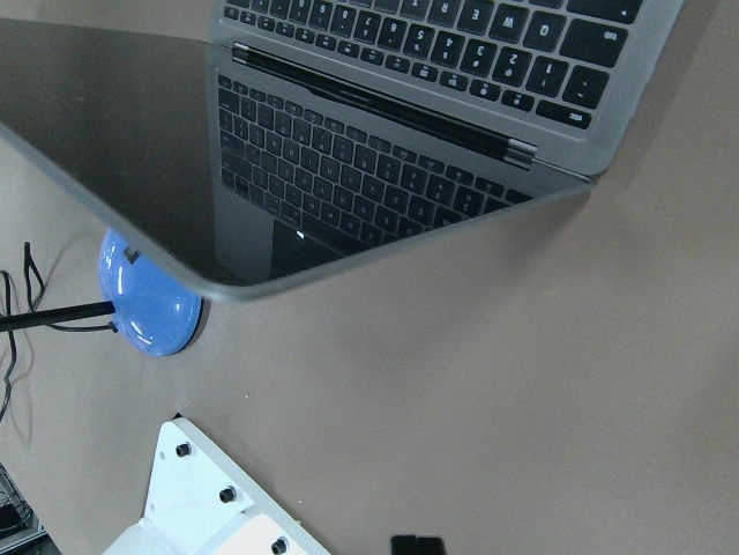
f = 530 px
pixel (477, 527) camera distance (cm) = 30.8
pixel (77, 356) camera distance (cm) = 58.5
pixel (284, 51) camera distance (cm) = 35.0
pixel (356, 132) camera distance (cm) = 24.0
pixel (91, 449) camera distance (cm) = 58.6
